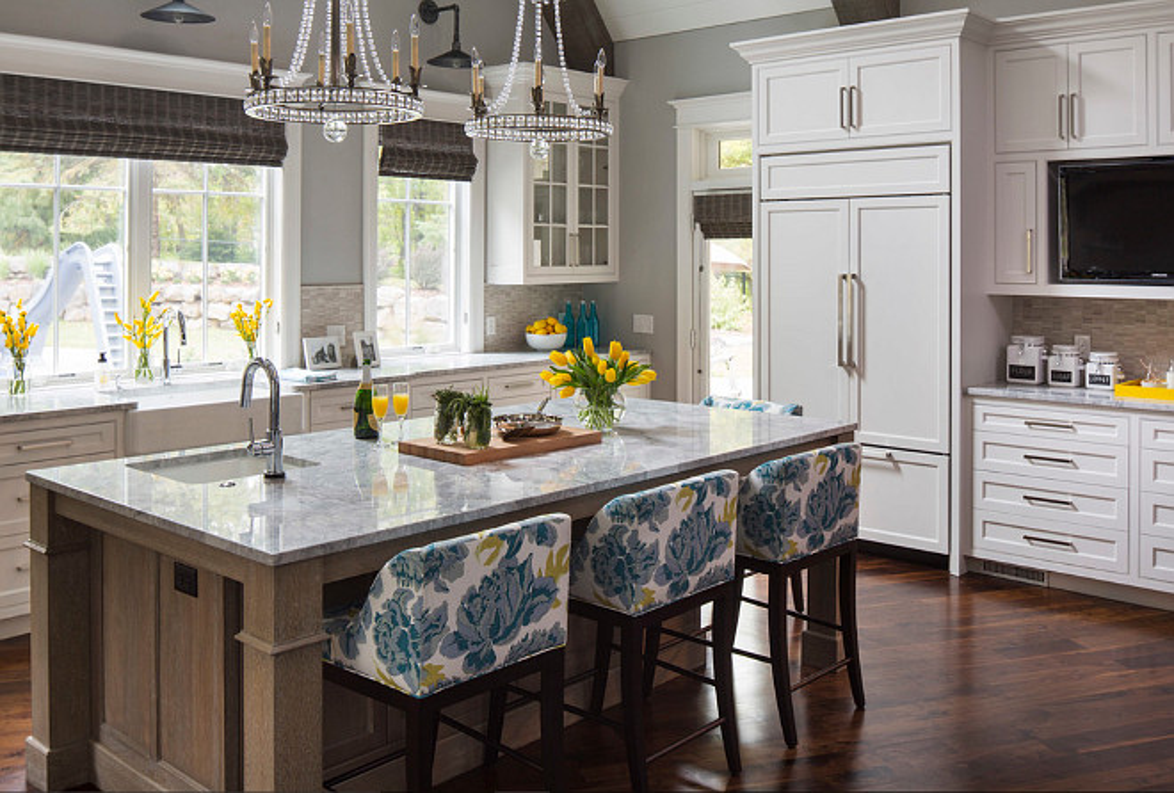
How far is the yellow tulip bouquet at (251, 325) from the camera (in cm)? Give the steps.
Edges: (268, 297), (249, 359)
Actual size ~ 32.3 cm
Size in the image = sqrt((268 - 249)**2 + (359 - 297)**2) = 65 px
Focal length ~ 1190 px
Distance = focal length * actual size / size in the image = 1190 * 32.3 / 65 = 591.3 cm
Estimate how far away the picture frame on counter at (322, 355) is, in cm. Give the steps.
Edges: (303, 353), (341, 353)
Actual size ~ 20.8 cm
Size in the image = 341 - 303 = 38 px
Distance = focal length * actual size / size in the image = 1190 * 20.8 / 38 = 651.4 cm
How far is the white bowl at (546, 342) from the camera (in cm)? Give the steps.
Edges: (525, 340), (567, 339)
Actual size ~ 26.3 cm
Size in the image = sqrt((567 - 525)**2 + (340 - 339)**2) = 42 px
Distance = focal length * actual size / size in the image = 1190 * 26.3 / 42 = 745.2 cm
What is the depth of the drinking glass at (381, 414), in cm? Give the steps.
Edges: (380, 384), (380, 444)
Actual size ~ 20.3 cm
Size in the image = 444 - 384 = 60 px
Distance = focal length * actual size / size in the image = 1190 * 20.3 / 60 = 402.6 cm
